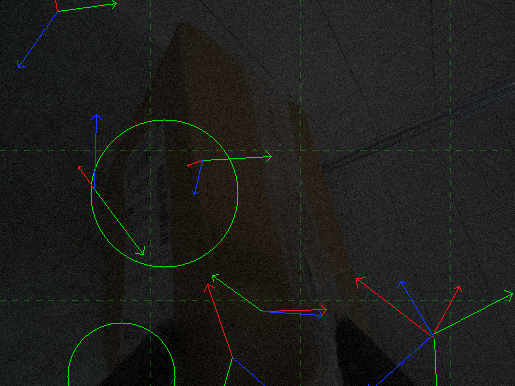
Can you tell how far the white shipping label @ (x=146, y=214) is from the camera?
125 mm
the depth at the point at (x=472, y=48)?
441 mm
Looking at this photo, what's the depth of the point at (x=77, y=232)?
182 mm
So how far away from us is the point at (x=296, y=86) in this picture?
473 mm
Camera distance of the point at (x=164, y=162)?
114 mm
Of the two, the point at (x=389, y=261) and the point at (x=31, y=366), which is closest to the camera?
The point at (x=31, y=366)
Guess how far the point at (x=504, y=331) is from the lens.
471 mm
